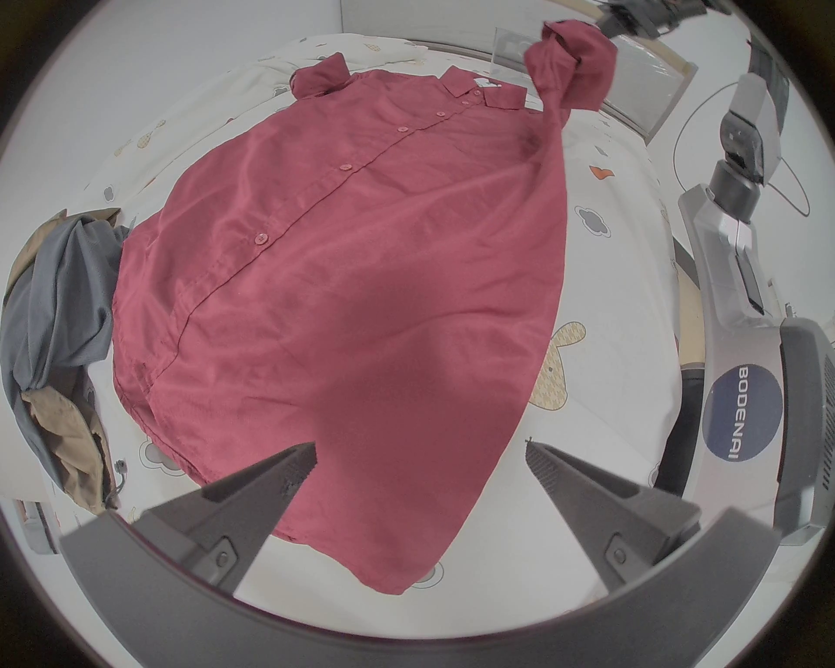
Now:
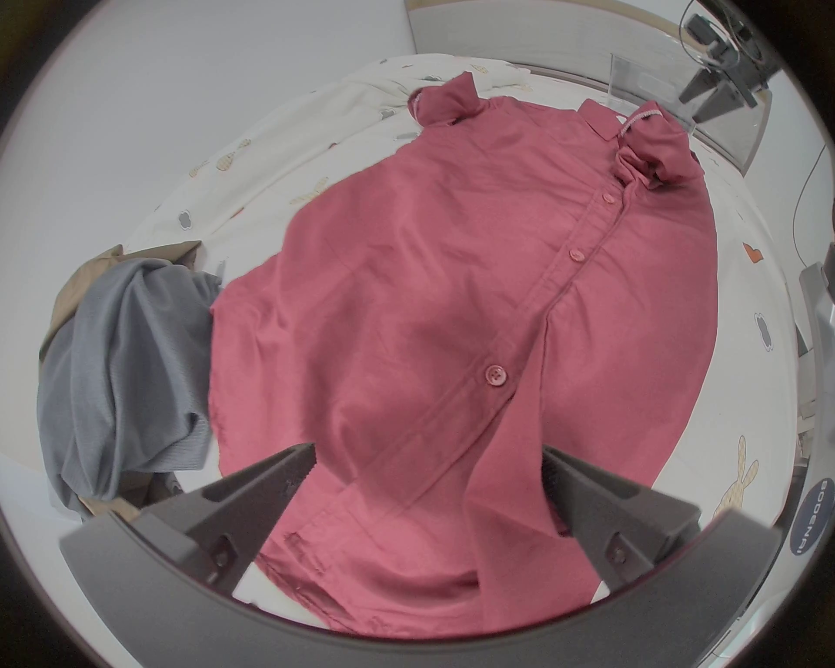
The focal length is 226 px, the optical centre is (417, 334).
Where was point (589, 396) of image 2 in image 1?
[314, 240]
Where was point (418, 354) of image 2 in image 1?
[223, 235]
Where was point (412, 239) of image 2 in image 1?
[244, 177]
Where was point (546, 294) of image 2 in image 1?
[310, 191]
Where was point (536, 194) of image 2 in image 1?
[341, 136]
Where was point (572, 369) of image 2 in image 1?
[308, 227]
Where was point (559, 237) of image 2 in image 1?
[340, 159]
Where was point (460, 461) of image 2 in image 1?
[226, 284]
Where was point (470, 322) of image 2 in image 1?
[257, 214]
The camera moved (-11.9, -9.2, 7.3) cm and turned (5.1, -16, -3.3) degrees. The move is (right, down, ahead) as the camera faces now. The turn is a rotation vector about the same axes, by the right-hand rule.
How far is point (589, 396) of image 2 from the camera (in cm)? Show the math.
Match in image 1: (314, 240)
Lens distortion: too large to triangulate
Depth by eye ≈ 10.0 cm
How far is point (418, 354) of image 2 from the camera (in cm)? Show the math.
Match in image 1: (223, 235)
Lens distortion: too large to triangulate
Depth by eye ≈ 12.8 cm
